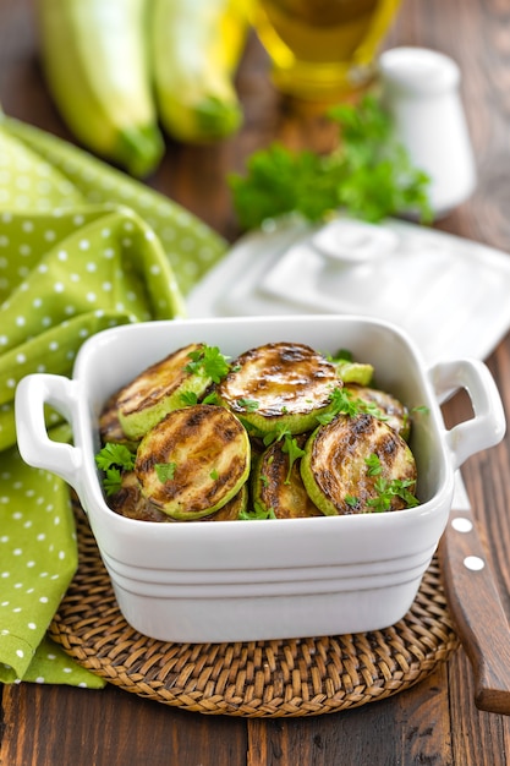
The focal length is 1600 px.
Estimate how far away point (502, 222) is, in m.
0.907
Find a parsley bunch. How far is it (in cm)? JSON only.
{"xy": [334, 174], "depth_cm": 86.0}
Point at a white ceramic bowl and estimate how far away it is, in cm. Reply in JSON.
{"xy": [262, 551], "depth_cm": 56.9}
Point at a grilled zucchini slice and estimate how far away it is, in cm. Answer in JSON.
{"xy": [152, 513], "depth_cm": 59.7}
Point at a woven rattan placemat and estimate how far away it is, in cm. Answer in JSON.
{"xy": [248, 662], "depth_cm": 60.5}
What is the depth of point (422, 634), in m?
0.617
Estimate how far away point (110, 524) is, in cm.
57.2
